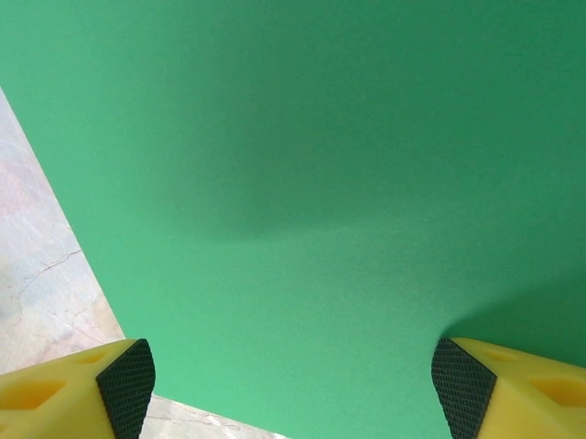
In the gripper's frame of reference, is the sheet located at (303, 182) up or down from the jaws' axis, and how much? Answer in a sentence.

To bring the jaws onto the sheet located at (303, 182) vertically in the wrist view, the gripper should travel 0.041m up.

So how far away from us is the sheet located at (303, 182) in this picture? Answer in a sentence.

From the viewpoint of this photo, the sheet located at (303, 182) is 0.091m away.

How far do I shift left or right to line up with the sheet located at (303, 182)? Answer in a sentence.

Compared with the fingertips, the sheet located at (303, 182) sits off to the side by 0.002m to the right.

